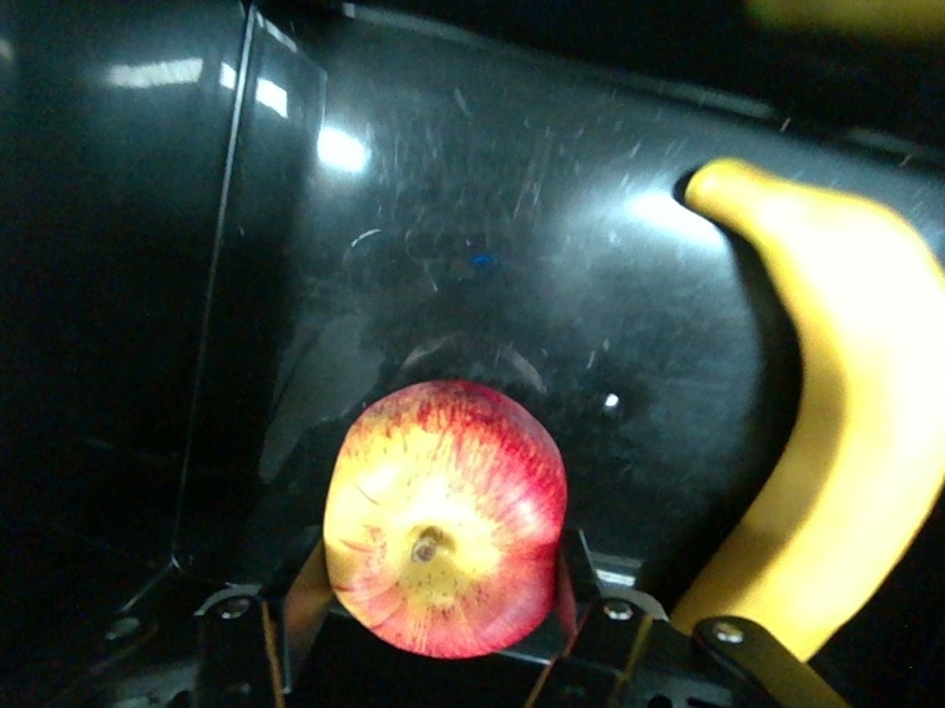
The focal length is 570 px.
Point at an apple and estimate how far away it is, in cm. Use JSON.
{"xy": [445, 508], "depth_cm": 13.5}
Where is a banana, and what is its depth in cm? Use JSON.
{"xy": [851, 490], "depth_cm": 14.9}
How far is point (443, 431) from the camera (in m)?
0.140
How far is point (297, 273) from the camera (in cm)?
20.3
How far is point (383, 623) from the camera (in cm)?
14.0
